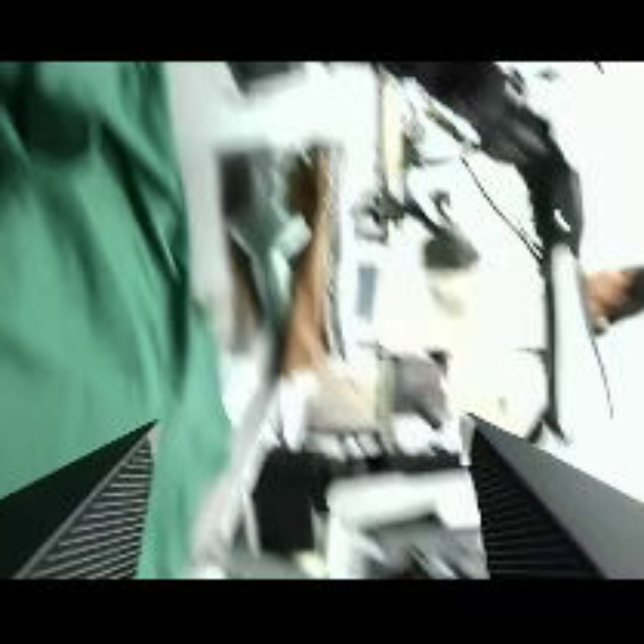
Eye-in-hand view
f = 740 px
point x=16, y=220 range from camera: 396 millimetres.
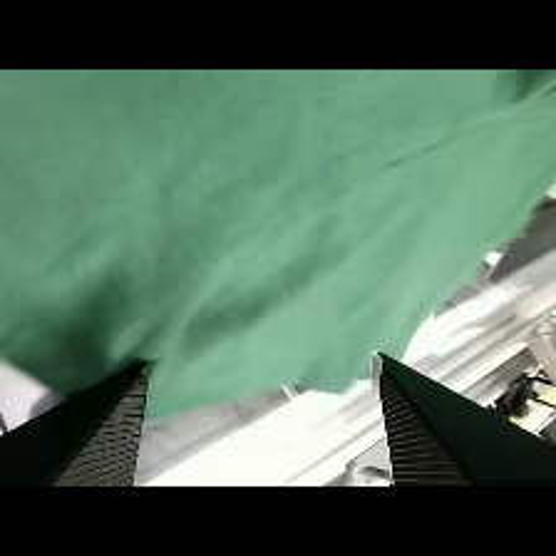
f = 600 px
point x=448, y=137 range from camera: 205 millimetres.
